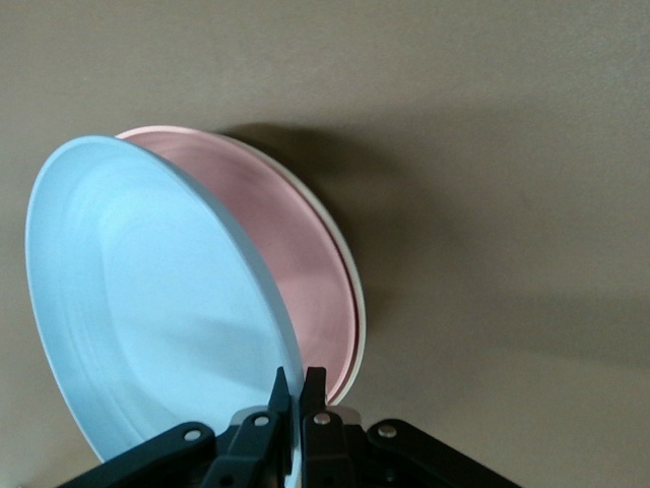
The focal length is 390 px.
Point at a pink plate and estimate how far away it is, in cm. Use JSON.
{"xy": [296, 273], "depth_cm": 20.3}
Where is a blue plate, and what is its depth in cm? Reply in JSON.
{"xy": [151, 306], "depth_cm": 19.6}
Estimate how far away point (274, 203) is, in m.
0.193
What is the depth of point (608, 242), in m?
0.168
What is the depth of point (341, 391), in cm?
21.0
